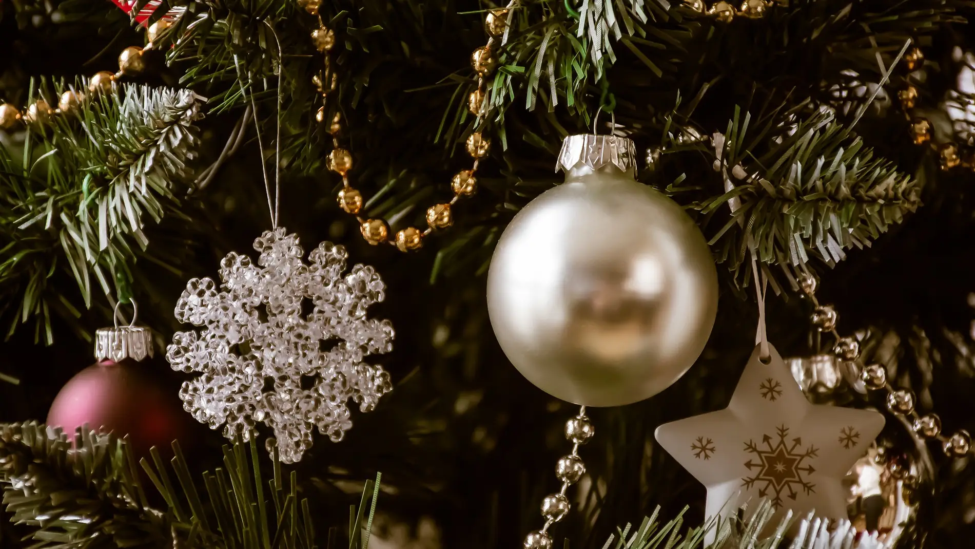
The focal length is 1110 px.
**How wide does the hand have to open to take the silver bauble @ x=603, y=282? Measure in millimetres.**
57 mm.

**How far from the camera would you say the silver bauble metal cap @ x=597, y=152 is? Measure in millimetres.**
292 mm.

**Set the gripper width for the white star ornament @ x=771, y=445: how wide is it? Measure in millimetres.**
60 mm.

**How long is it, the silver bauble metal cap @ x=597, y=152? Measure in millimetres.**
20 mm.

